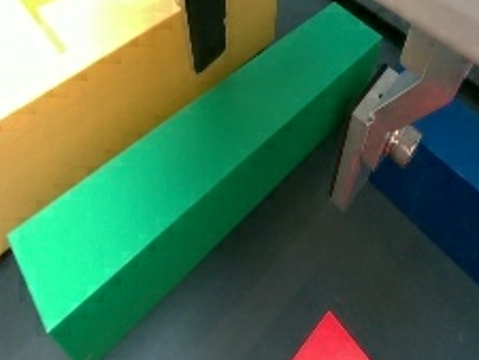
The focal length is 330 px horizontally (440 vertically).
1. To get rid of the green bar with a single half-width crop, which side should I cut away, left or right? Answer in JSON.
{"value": "left"}
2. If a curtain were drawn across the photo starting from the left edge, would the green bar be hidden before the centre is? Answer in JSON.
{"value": "yes"}
